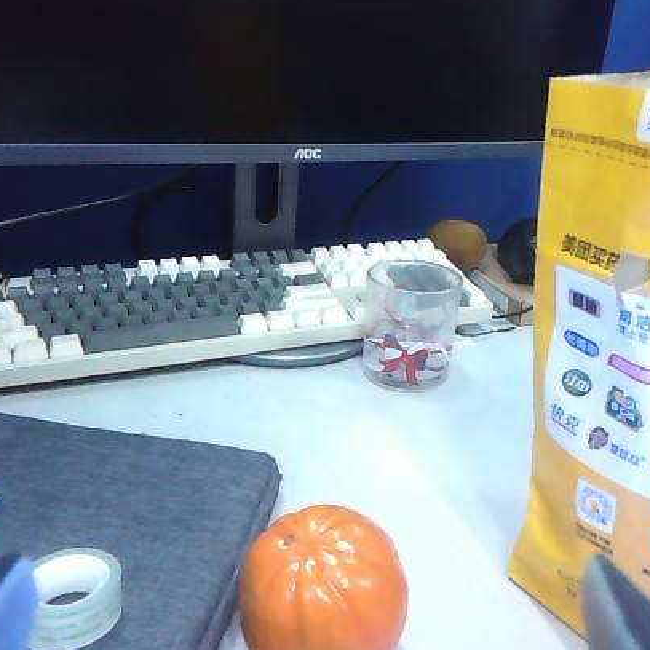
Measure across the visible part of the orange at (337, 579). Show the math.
True size ≈ 7.3 cm
Edge pixels: (241, 579), (406, 579)
Size in the image = 406 - 241 = 165 px
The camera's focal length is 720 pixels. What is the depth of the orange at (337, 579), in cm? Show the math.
Depth = focal length * true size / size in the image = 720 * 7.3 / 165 = 31.9 cm
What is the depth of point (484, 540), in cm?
43.3
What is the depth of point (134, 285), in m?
0.62
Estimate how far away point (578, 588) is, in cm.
35.7
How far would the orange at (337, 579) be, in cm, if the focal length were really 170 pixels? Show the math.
Depth = focal length * true size / size in the image = 170 * 7.3 / 165 = 7.5 cm
